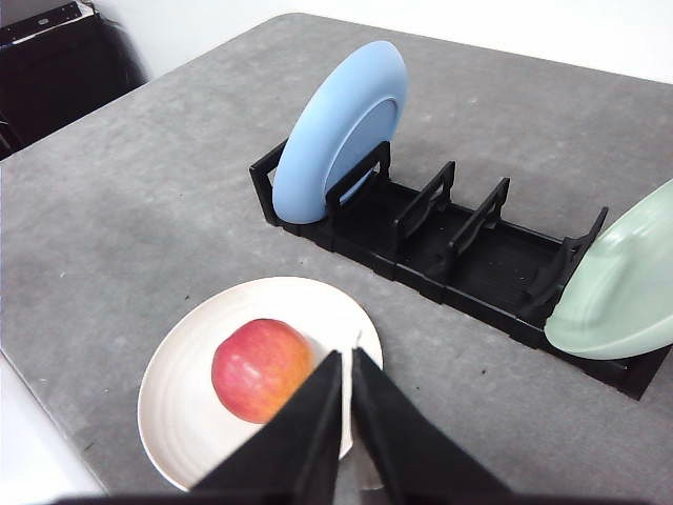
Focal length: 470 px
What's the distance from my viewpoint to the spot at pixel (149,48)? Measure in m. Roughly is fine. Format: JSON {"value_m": 1.55}
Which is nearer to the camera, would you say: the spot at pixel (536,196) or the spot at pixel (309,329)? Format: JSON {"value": "spot at pixel (309,329)"}
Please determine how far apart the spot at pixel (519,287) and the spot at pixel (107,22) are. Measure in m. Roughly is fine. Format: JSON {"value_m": 1.72}
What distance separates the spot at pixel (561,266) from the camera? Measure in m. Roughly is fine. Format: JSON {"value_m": 0.43}
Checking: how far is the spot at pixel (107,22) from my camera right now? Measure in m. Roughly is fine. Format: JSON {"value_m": 1.62}
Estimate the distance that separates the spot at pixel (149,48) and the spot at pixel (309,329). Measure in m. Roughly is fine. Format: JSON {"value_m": 1.46}
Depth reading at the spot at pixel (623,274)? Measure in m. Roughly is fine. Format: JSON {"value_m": 0.41}
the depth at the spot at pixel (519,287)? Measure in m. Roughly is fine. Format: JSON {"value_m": 0.44}
